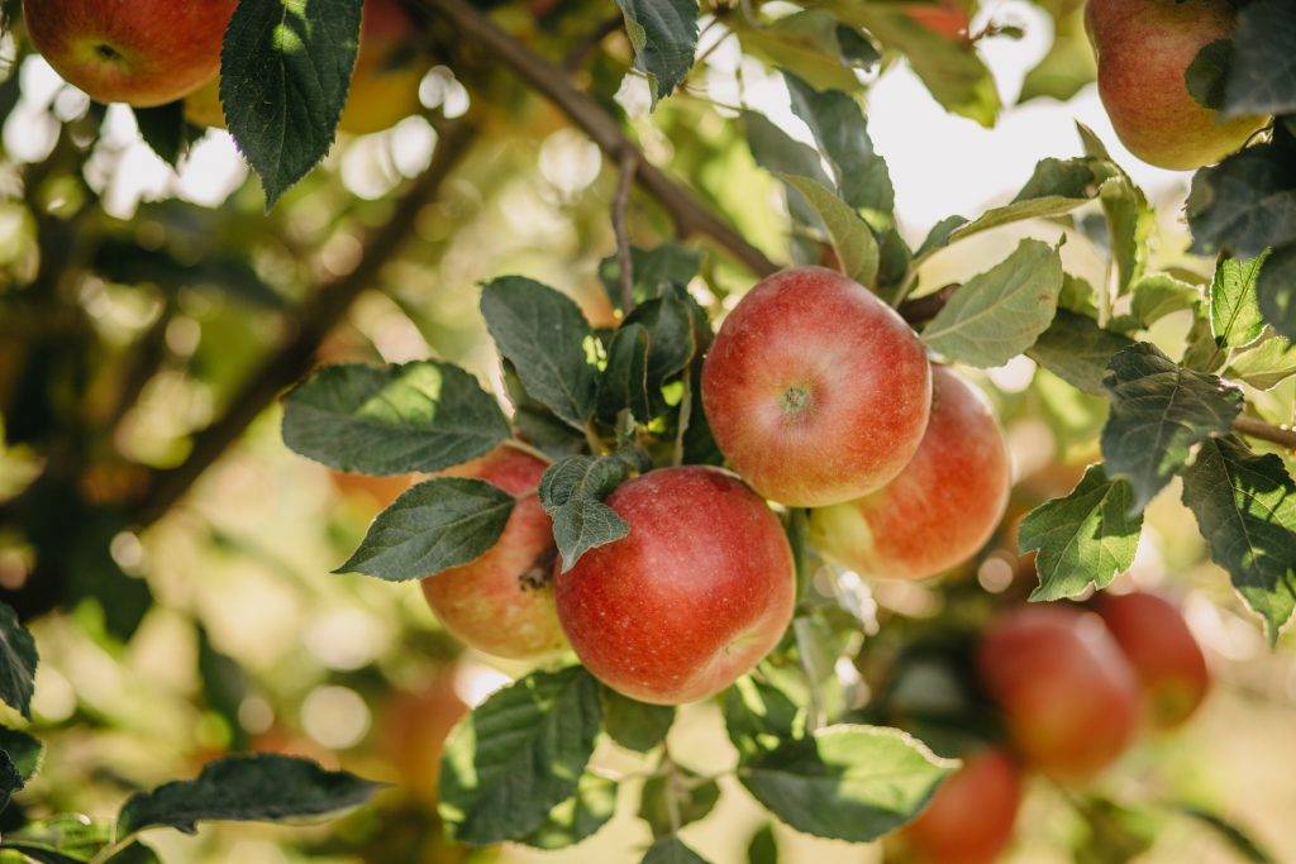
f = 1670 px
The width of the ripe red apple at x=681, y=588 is 7.0 cm.
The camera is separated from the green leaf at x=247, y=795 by 53.0 cm.
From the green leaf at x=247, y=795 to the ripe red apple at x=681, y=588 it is 16.2 cm.
